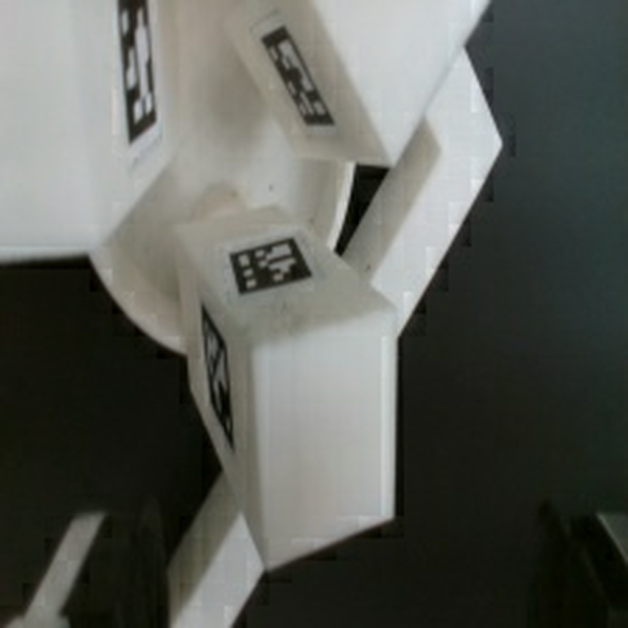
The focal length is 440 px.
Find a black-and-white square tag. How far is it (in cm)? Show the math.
Position in the image: (278, 262)
Opposite edges: (237, 274), (304, 256)
Span in the image = sqrt((304 - 237)**2 + (274 - 256)**2) = 69 px
Real span ~ 1.9 cm
Depth = focal length * real span / span in the image = 440 * 1.9 / 69 = 12.1 cm
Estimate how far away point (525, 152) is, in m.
0.220
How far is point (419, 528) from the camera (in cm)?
25.5
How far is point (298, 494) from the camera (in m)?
0.108
